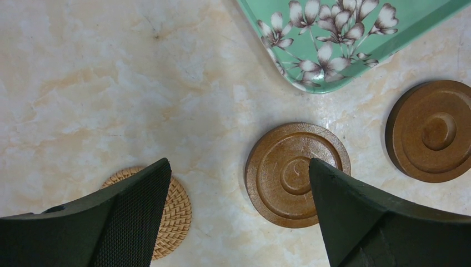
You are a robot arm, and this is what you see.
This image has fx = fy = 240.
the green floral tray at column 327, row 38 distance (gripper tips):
0.166 m
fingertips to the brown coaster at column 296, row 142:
0.107 m
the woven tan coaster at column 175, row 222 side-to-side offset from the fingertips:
left: 0.065 m
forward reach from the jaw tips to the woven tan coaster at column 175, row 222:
0.006 m
